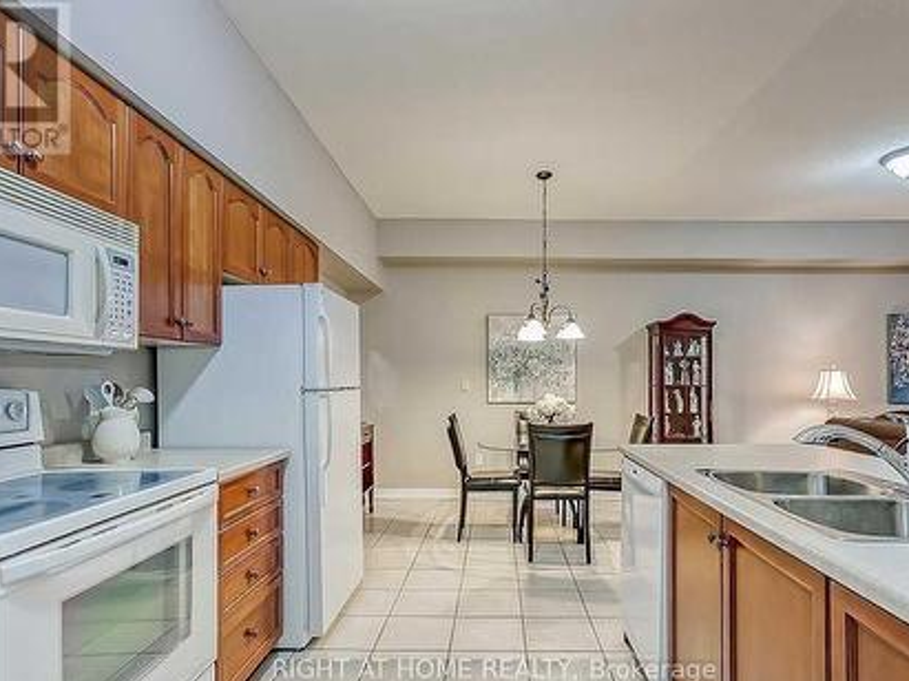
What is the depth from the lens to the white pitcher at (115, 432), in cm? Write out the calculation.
Edge pixels: (115, 407), (115, 462)
Actual span parallel to the image plane ≈ 18.9 cm
Apparent span = 462 − 407 = 55 px
Focal length ≈ 630 px
Depth = focal length × actual span / apparent span = 630 × 18.9 / 55 = 216.5 cm
